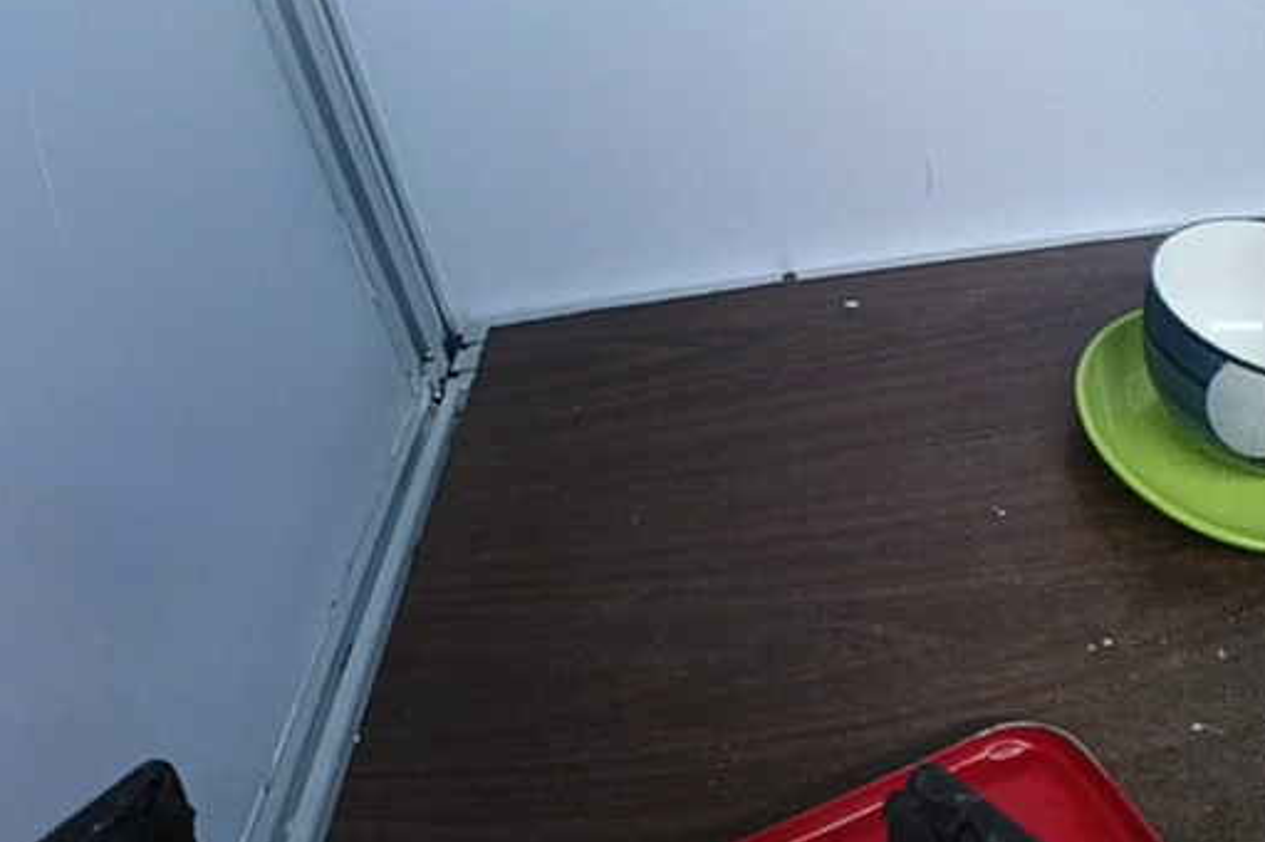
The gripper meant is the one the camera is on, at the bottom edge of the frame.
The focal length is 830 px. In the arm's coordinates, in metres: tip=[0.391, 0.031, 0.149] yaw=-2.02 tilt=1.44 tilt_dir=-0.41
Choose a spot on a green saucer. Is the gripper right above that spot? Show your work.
Green saucer: pixel (1239, 503)
Spot straight below the gripper: below the image
Error right in the image: about 0.229 m
Error up in the image: about 0.119 m
Image right, in the arm's axes = (cos(yaw), sin(yaw)) = (cos(-2.02), sin(-2.02)) = (-0.434, -0.901)
Image up, in the arm's axes = (-sin(yaw), cos(yaw)) = (0.901, -0.434)
Move = error right * image right + error up * image up = 0.229 * (-0.434, -0.901) + 0.119 * (0.901, -0.434) = (0.008, -0.258) m
Target = tip + move = (0.391, 0.031) + (0.008, -0.258) = (0.399, -0.227) m
Length of the move = sqrt(0.008^2 + (-0.258)^2) = 0.258 m
Lined up (within 0.02 m)? 0.258 >= 0.02, so no
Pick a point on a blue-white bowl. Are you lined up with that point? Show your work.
Blue-white bowl: pixel (1221, 315)
Spot straight below the gripper: below the image
Error right in the image: about 0.271 m
Error up in the image: about 0.194 m
Image right, in the arm's axes = (cos(yaw), sin(yaw)) = (cos(-2.02), sin(-2.02)) = (-0.434, -0.901)
Image up, in the arm's axes = (-sin(yaw), cos(yaw)) = (0.901, -0.434)
Move = error right * image right + error up * image up = 0.271 * (-0.434, -0.901) + 0.194 * (0.901, -0.434) = (0.057, -0.328) m
Target = tip + move = (0.391, 0.031) + (0.057, -0.328) = (0.448, -0.297) m
Length of the move = sqrt(0.057^2 + (-0.328)^2) = 0.333 m
Lined up (within 0.02 m)? 0.333 >= 0.02, so no
